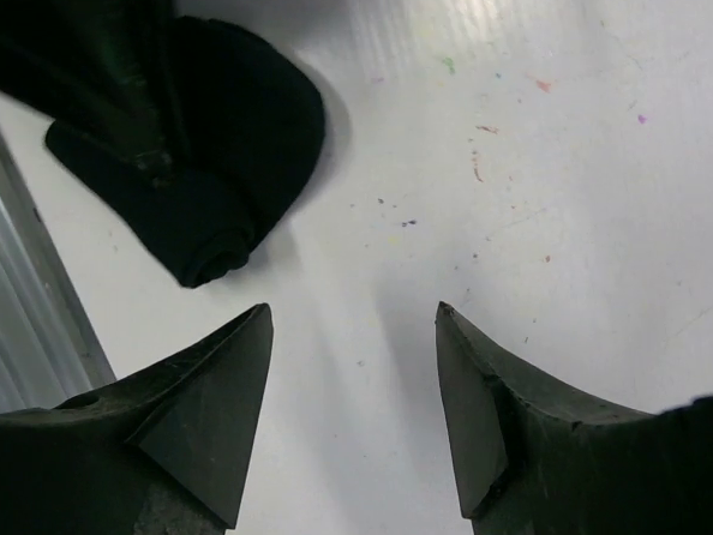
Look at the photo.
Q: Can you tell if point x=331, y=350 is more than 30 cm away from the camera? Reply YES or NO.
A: NO
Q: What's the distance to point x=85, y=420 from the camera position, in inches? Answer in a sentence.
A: The estimated depth of point x=85, y=420 from the camera is 2.4 in.
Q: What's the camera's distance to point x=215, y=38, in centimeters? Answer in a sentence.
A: Along the camera's viewing axis, point x=215, y=38 is 19.3 cm out.
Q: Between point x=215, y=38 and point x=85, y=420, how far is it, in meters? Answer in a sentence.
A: A string stretched from point x=85, y=420 to point x=215, y=38 would measure 0.176 m.
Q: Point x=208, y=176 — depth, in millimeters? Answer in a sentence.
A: The distance between the lens and point x=208, y=176 is 204 mm.
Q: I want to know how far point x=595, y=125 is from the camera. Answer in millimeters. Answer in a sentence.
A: Measured from the camera, point x=595, y=125 is 187 mm away.
